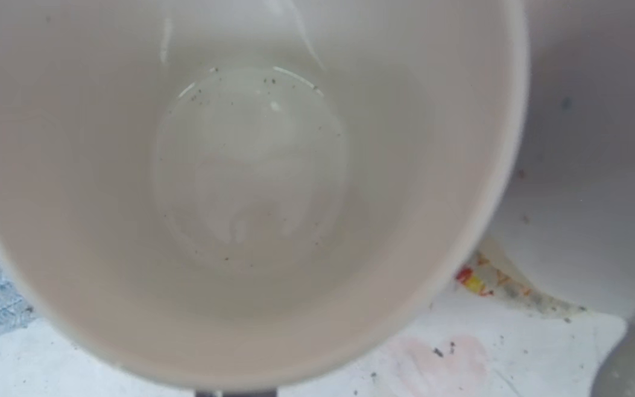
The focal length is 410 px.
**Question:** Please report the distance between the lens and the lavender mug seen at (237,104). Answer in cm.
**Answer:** Depth: 14cm.

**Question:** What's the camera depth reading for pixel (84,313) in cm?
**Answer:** I'd say 6cm.

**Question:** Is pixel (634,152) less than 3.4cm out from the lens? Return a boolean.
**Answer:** false

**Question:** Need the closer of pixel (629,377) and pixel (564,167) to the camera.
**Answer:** Pixel (564,167), I think.

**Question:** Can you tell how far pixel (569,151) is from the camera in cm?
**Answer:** 8cm.

